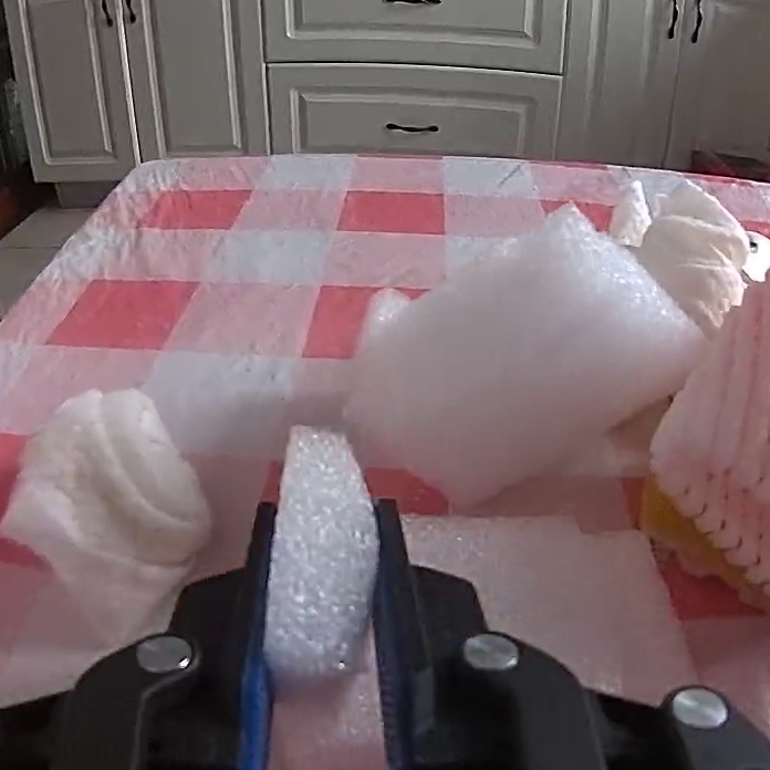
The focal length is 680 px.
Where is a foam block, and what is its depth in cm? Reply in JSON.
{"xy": [554, 335], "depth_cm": 15.8}
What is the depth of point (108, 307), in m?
0.305
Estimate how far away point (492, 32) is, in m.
1.456
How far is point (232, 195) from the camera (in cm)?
40.2
